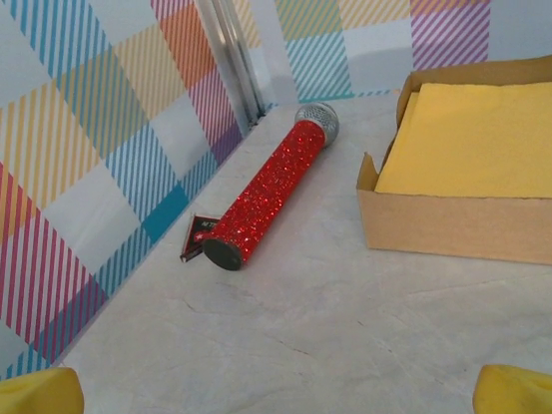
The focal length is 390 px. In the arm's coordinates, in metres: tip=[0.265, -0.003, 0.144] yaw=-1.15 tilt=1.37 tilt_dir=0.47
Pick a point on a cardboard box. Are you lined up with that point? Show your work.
Cardboard box: pixel (479, 224)
Where the gripper would land, going straight down: below the image
Offset right in the image ~ 0.112 m
Offset up in the image ~ 0.150 m
Image right, in the arm's axes = (cos(yaw), sin(yaw)) = (cos(-1.15), sin(-1.15)) = (0.408, -0.913)
Image up, in the arm's axes = (-sin(yaw), cos(yaw)) = (0.913, 0.408)
Move = offset right * image right + offset up * image up = 0.112 * (0.408, -0.913) + 0.150 * (0.913, 0.408) = (0.183, -0.041) m
Goal = tip + move = (0.265, -0.003) + (0.183, -0.041) = (0.448, -0.044) m
Distance to move = sqrt(0.183**2 + (-0.041)**2) = 0.188 m
Lined up (within 0.02 m)? 0.188 >= 0.02, so no
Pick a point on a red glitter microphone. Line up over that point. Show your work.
Red glitter microphone: pixel (272, 190)
Where the gripper would land, going straight down: below the image
Offset right in the image ~ -0.026 m
Offset up in the image ~ 0.258 m
Image right, in the arm's axes = (cos(yaw), sin(yaw)) = (cos(-1.15), sin(-1.15)) = (0.408, -0.913)
Image up, in the arm's axes = (-sin(yaw), cos(yaw)) = (0.913, 0.408)
Move = offset right * image right + offset up * image up = -0.026 * (0.408, -0.913) + 0.258 * (0.913, 0.408) = (0.225, 0.129) m
Goal = tip + move = (0.265, -0.003) + (0.225, 0.129) = (0.490, 0.126) m
Distance to move = sqrt(0.225**2 + 0.129**2) = 0.259 m
Lined up before the move (within 0.02 m)? 0.259 >= 0.02, so no
